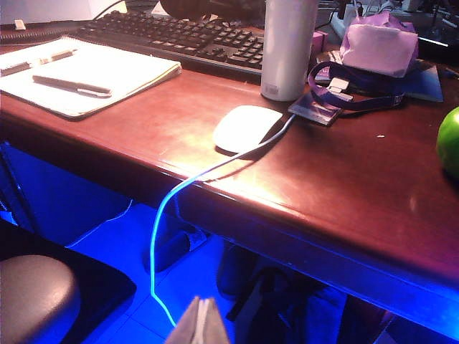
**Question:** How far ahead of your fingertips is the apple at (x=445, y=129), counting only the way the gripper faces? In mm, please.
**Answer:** 238 mm

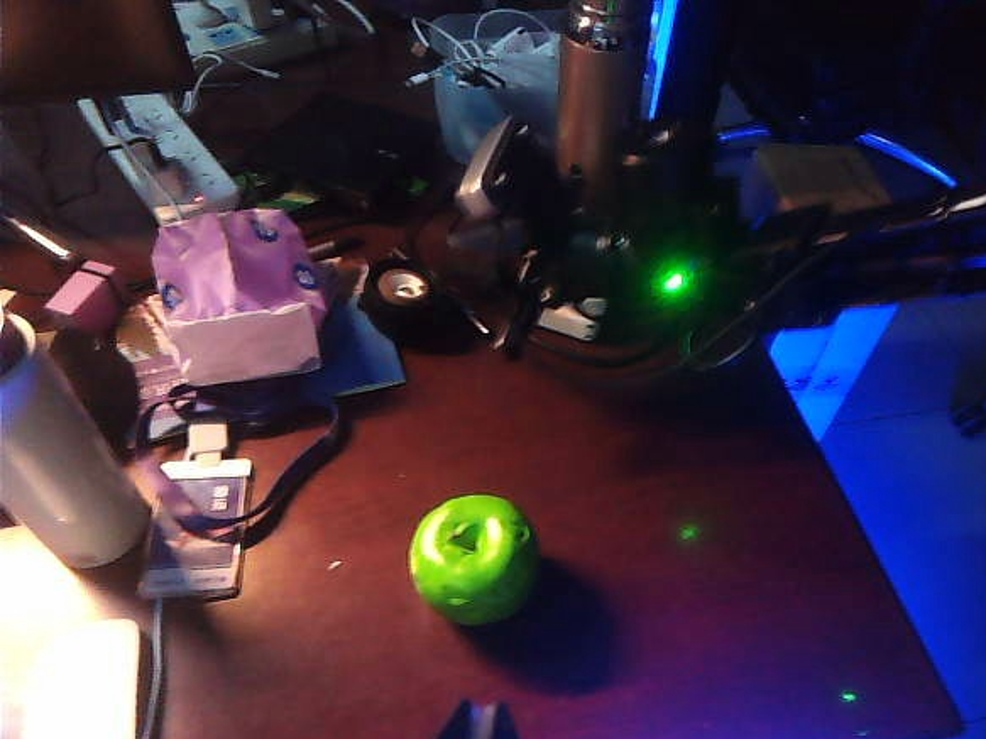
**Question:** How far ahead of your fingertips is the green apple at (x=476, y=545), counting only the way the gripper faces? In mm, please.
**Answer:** 306 mm

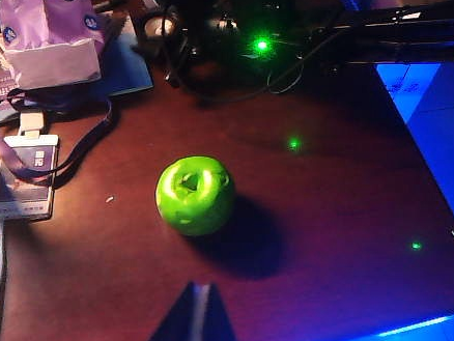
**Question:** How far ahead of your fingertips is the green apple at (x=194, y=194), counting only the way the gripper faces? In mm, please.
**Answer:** 297 mm

